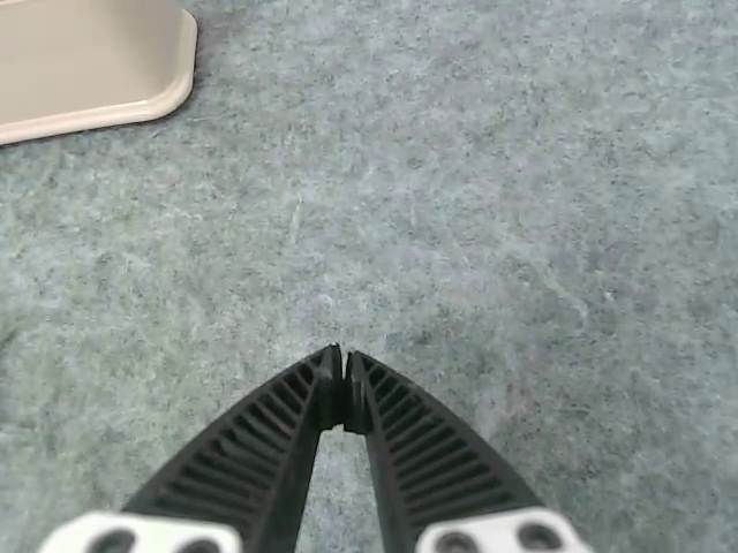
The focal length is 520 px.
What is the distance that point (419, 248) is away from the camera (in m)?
0.183

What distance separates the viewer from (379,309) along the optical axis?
0.176 metres

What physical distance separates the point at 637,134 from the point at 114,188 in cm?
20.2

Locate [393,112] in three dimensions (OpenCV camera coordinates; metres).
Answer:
(0.005, -0.067, 0.209)

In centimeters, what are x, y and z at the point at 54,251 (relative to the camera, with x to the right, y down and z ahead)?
(-12.5, -1.0, 20.0)

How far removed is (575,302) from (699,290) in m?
0.038

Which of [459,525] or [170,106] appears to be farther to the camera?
[170,106]

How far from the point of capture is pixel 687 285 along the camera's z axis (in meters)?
0.167

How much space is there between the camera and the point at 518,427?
0.509ft

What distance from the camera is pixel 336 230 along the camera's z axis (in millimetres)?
190

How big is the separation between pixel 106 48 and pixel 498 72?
151mm

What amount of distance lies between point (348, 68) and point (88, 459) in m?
0.176

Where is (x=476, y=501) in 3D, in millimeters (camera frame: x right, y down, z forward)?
(15, 36, 83)

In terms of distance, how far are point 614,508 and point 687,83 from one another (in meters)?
0.157

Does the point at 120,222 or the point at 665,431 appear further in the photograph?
the point at 120,222

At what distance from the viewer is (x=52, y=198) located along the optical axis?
0.691 ft

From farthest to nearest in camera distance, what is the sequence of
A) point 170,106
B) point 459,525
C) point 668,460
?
1. point 170,106
2. point 668,460
3. point 459,525

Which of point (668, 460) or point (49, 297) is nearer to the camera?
point (668, 460)

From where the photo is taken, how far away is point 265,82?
0.224 meters

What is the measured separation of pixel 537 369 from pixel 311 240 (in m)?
0.090

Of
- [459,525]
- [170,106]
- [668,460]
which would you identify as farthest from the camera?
[170,106]

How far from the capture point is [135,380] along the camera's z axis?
0.175m

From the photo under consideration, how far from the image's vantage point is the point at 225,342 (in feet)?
0.580
